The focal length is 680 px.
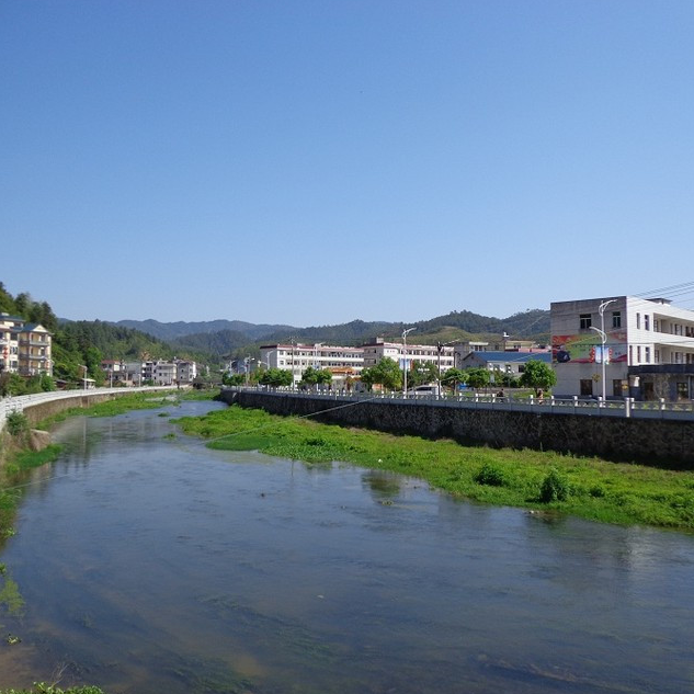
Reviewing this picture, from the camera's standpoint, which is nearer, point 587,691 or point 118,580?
point 587,691

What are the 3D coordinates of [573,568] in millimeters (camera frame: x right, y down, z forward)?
(5574, 5444, 16655)

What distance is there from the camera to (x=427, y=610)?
1418 centimetres

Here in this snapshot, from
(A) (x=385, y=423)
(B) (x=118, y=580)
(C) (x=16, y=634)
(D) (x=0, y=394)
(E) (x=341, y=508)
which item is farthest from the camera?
(D) (x=0, y=394)

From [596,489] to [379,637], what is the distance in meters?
14.0

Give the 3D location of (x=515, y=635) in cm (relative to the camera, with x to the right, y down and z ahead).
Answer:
(320, 546, 1284)

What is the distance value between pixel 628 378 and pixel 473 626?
121ft

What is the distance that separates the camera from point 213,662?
11.9 metres

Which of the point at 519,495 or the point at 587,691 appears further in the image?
the point at 519,495

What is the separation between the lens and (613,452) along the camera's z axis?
3011 cm

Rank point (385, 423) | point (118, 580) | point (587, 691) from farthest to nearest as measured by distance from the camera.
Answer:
point (385, 423), point (118, 580), point (587, 691)

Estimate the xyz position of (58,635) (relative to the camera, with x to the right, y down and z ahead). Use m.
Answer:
(-5.57, 5.57, 13.09)

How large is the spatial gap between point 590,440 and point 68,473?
2490 cm

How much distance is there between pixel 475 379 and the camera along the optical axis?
59.1 metres

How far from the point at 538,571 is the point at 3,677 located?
1161 cm

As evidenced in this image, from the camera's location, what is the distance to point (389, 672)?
11463 mm

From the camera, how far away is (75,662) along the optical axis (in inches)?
469

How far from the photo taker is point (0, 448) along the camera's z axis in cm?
3106

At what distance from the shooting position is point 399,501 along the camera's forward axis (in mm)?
25433

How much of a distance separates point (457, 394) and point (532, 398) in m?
13.9

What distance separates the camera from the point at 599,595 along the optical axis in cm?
1478

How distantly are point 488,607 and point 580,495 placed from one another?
443 inches

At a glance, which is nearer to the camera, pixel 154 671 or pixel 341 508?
pixel 154 671
